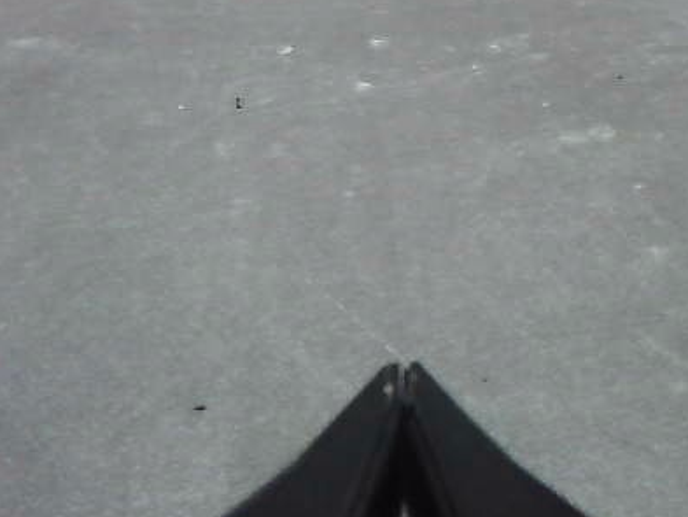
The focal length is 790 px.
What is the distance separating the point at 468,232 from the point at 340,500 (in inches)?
10.79

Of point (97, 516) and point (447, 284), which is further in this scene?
point (447, 284)

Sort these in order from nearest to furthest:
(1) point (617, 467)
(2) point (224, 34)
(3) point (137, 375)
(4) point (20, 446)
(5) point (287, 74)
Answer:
(1) point (617, 467)
(4) point (20, 446)
(3) point (137, 375)
(5) point (287, 74)
(2) point (224, 34)

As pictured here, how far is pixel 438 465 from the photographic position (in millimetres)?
96

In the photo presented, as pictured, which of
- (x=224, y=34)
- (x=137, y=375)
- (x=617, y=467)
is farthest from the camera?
(x=224, y=34)

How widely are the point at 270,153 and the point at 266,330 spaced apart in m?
0.143

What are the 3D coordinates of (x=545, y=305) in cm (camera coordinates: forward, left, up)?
(31.0, -8.0, -1.9)

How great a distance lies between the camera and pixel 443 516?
87mm

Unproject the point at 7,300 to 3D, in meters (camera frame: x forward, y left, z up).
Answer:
(0.338, 0.137, -0.017)

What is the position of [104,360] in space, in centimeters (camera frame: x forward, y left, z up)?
(30.4, 8.8, -3.7)

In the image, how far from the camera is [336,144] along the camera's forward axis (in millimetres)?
429

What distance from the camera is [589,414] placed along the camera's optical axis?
0.868 feet

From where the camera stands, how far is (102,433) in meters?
0.275

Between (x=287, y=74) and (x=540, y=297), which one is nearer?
(x=540, y=297)

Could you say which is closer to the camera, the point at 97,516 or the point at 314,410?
the point at 97,516

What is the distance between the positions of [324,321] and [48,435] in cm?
10.3

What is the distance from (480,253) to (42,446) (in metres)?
0.183

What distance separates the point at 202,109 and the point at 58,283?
166 mm

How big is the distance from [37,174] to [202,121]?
0.092 meters

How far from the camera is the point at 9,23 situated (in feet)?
2.034

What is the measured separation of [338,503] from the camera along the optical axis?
8.8 centimetres

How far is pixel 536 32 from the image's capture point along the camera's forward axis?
1.786ft

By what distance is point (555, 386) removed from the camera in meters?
0.275
